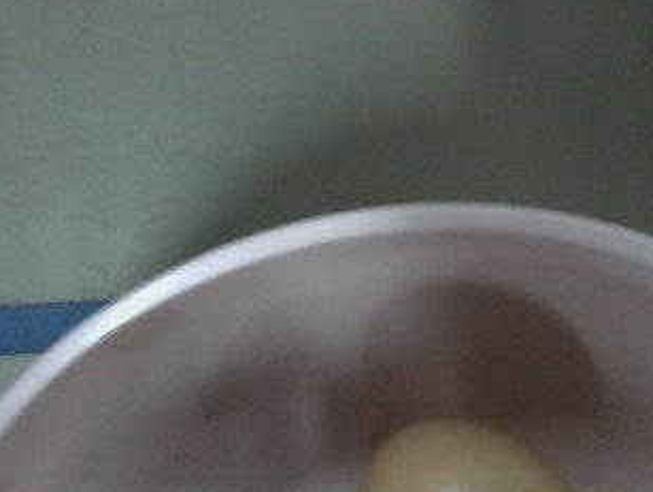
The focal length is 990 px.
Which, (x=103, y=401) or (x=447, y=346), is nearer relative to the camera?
(x=103, y=401)

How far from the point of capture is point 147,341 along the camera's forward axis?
144mm

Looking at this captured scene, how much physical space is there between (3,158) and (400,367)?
83 millimetres

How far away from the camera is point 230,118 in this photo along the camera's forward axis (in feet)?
0.610

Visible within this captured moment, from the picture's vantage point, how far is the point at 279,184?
7.39 inches

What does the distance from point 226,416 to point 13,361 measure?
1.77 inches

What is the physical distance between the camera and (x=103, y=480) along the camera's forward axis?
166mm

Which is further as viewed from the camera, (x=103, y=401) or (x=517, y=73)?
(x=517, y=73)

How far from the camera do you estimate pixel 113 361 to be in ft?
0.446

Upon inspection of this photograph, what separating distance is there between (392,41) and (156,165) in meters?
0.049

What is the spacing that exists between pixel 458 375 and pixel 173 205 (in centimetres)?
6.3

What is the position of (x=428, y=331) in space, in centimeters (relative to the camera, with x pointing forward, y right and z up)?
(18.1, 1.9, -1.6)

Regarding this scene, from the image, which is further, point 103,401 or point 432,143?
point 432,143

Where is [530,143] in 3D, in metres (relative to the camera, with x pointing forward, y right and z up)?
(0.187, 0.038, 0.019)

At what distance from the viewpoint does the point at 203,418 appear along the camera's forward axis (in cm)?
18.0

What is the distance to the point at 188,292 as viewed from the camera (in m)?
0.120

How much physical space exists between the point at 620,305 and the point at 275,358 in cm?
6.2

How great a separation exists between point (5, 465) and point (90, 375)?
1.6 centimetres

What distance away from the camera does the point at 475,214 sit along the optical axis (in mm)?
117

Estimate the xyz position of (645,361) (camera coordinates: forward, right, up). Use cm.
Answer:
(16.7, 5.5, -2.0)

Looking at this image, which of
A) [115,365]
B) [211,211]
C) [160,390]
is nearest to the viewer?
[115,365]

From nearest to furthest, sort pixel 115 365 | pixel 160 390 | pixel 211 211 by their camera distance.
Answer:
pixel 115 365 < pixel 160 390 < pixel 211 211

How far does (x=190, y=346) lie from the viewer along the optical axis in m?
0.165
